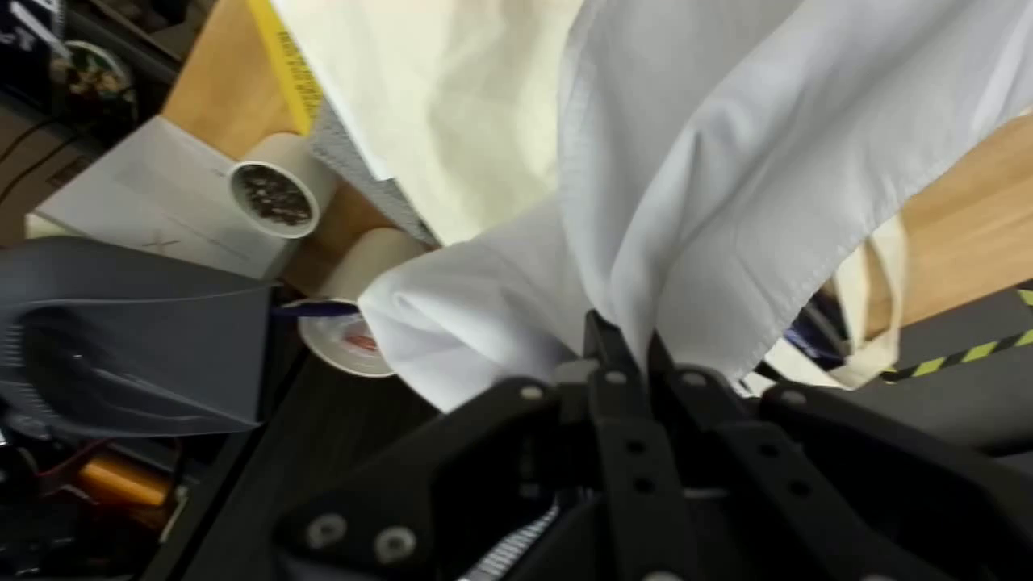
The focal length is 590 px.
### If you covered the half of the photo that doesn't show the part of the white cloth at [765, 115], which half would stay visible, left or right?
right

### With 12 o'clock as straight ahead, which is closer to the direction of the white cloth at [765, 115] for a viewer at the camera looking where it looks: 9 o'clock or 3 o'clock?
3 o'clock

